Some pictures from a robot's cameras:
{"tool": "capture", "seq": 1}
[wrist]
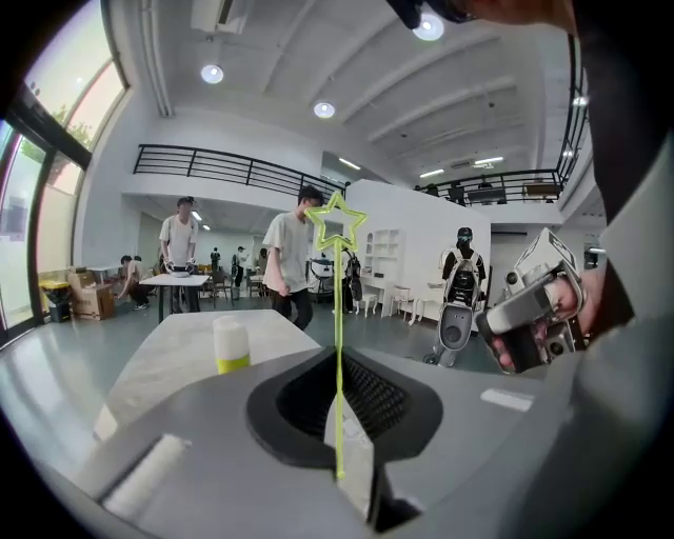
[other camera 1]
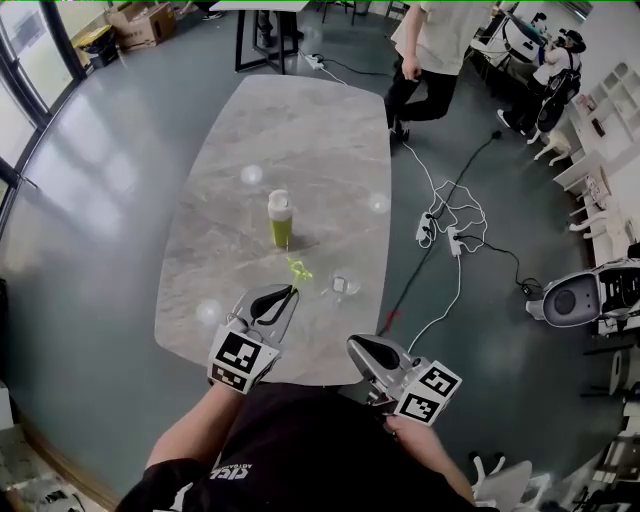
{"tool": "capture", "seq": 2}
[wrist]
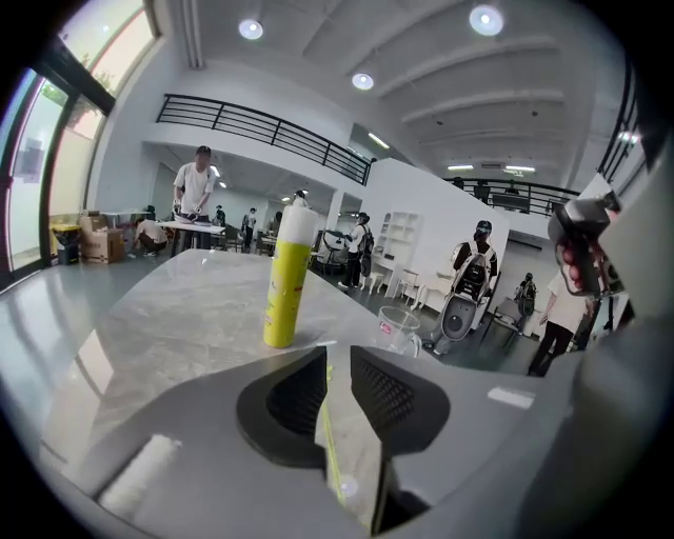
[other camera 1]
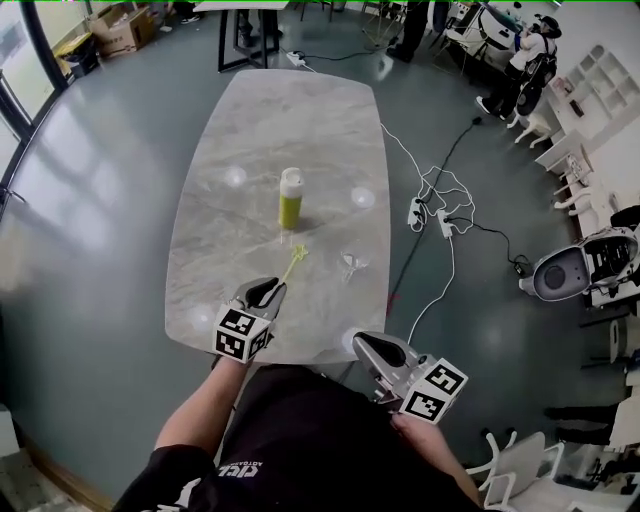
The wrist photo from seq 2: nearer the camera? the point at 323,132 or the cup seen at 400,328 the cup seen at 400,328
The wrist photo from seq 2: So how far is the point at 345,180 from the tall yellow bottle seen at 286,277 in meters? 4.88 m
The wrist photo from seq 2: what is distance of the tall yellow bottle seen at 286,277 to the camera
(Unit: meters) 0.23 m
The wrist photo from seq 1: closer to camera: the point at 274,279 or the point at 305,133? the point at 274,279
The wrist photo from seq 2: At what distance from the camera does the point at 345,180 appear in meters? 4.31 m
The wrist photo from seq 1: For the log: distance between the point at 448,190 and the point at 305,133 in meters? 4.73 m
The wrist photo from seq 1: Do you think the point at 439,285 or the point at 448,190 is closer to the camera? the point at 439,285
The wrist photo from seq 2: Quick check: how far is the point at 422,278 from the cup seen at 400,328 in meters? 2.95 m
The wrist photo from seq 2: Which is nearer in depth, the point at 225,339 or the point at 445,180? the point at 225,339
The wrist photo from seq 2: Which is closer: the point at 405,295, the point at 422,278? the point at 422,278
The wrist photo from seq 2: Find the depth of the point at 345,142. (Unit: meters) 4.13 m
